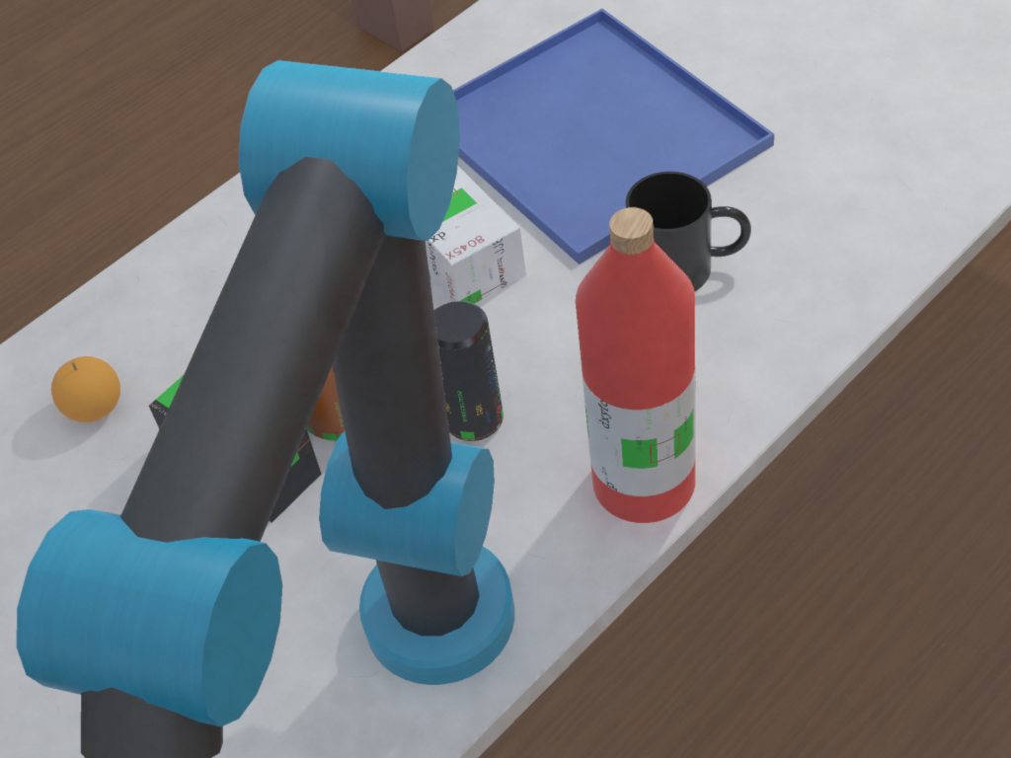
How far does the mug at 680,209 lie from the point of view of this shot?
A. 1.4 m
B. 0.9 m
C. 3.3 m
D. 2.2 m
A

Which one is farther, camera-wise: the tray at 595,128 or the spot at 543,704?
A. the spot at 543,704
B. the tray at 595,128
A

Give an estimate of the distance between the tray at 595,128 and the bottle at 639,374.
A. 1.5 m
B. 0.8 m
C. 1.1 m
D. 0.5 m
D

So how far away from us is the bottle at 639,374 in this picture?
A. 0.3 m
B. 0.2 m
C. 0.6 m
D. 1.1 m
D

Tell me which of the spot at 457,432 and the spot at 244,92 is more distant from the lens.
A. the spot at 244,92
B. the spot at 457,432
A

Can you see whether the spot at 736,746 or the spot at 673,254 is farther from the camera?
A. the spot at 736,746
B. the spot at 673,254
A

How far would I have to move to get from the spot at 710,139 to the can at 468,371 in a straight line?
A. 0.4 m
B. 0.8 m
A

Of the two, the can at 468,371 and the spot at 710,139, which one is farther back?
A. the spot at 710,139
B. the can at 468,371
A

